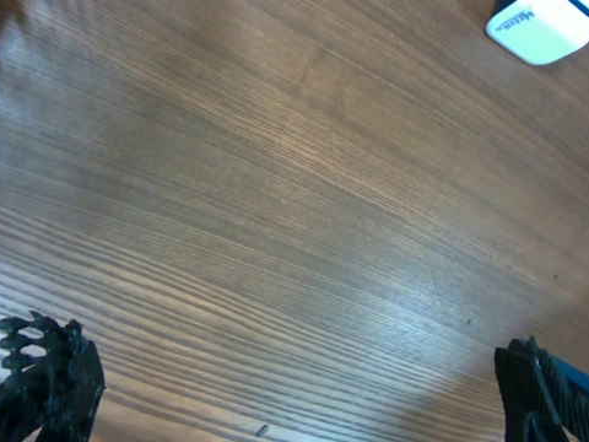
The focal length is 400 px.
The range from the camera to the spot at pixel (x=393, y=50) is 37.1 cm.
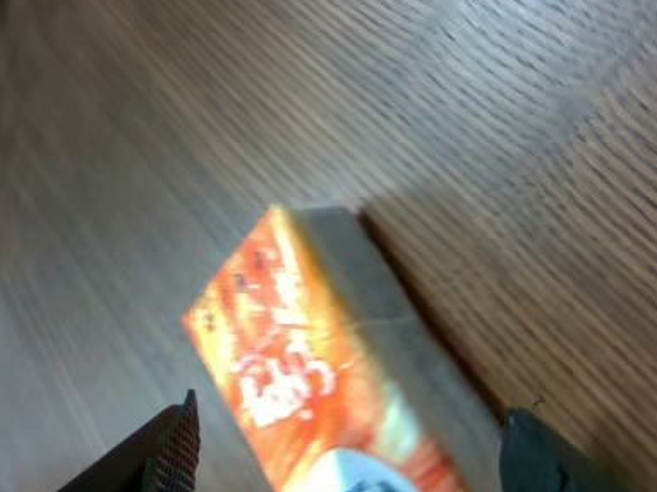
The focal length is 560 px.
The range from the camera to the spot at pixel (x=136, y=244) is 20.5 cm.
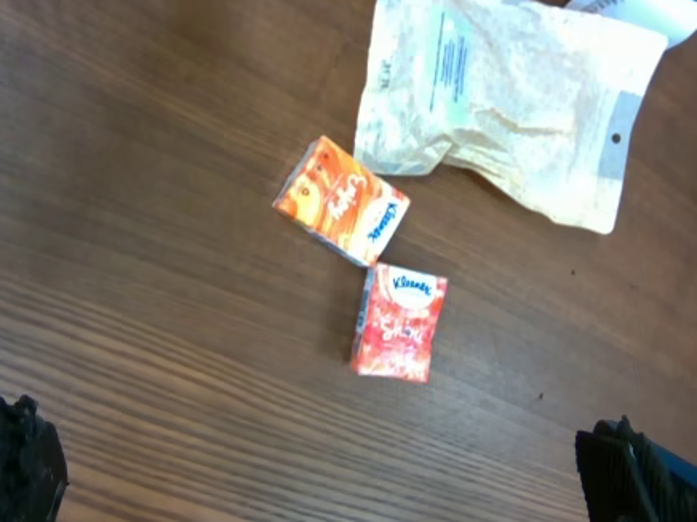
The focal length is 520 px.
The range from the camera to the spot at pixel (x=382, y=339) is 33.9 cm.
